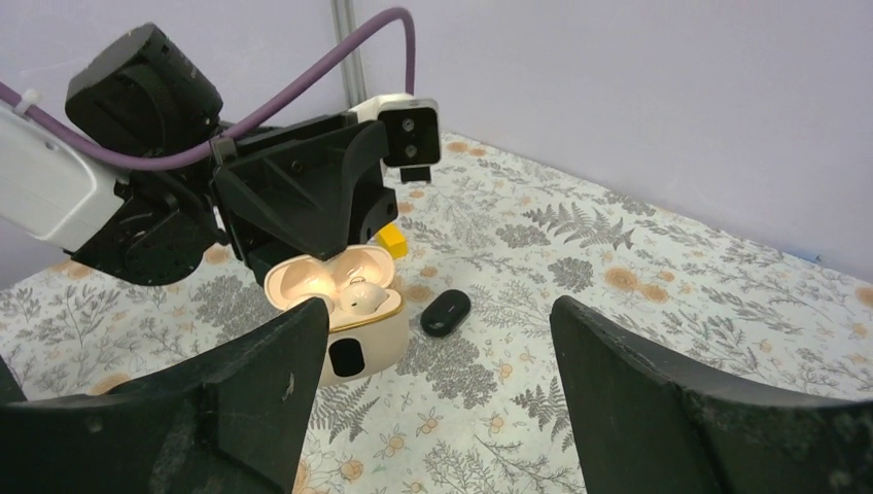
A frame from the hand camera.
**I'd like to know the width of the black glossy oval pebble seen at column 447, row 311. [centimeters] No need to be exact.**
About 4 cm.

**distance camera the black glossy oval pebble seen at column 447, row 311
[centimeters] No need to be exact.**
About 49 cm.

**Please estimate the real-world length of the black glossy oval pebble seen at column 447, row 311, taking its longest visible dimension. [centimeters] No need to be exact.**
About 6 cm.

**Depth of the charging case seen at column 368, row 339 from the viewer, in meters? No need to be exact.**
About 0.17 m.

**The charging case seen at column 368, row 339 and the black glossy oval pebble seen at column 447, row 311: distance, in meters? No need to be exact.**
About 0.32 m.

